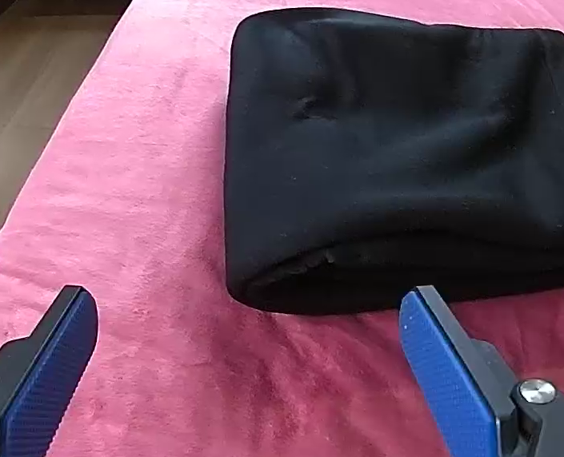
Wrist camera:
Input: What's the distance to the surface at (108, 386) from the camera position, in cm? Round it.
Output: Estimated at 24 centimetres.
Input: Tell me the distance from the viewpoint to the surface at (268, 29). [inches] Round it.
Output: Somewhere near 14 inches.
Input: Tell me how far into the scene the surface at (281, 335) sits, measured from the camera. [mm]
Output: It's 276 millimetres away.
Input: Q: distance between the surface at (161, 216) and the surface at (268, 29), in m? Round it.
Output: 0.16 metres
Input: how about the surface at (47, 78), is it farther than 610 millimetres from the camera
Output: Yes.
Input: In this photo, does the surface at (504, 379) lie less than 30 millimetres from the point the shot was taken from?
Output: No.
